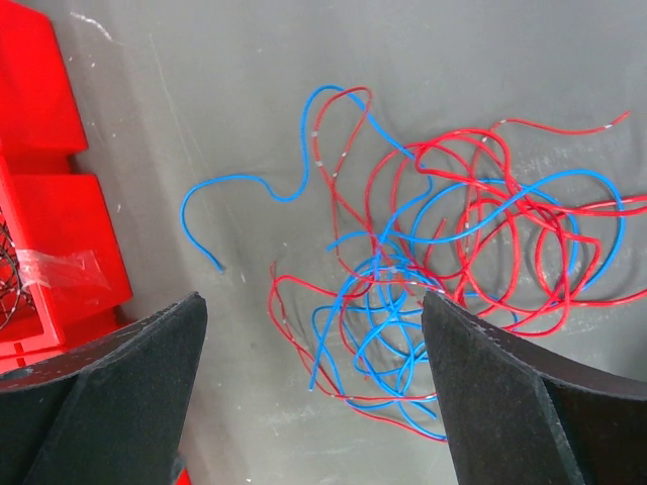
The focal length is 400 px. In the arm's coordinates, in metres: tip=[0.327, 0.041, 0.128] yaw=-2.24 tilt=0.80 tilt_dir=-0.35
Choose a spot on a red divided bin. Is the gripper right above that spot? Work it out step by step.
Red divided bin: at (55, 212)
Going straight down, the gripper lands at: (368, 256)
Error right in the image ≈ -0.201 m
Error up in the image ≈ 0.026 m
Image right, in the arm's axes = (cos(yaw), sin(yaw)) = (cos(-2.24), sin(-2.24)) = (-0.620, -0.784)
Image up, in the arm's axes = (-sin(yaw), cos(yaw)) = (0.784, -0.620)
Move = error right * image right + error up * image up = -0.201 * (-0.620, -0.784) + 0.026 * (0.784, -0.620) = (0.145, 0.141) m
Goal = tip + move = (0.327, 0.041) + (0.145, 0.141) = (0.472, 0.182) m
Distance to move = sqrt(0.145^2 + 0.141^2) = 0.202 m
Lined up (within 0.02 m)? 0.202 >= 0.02, so no
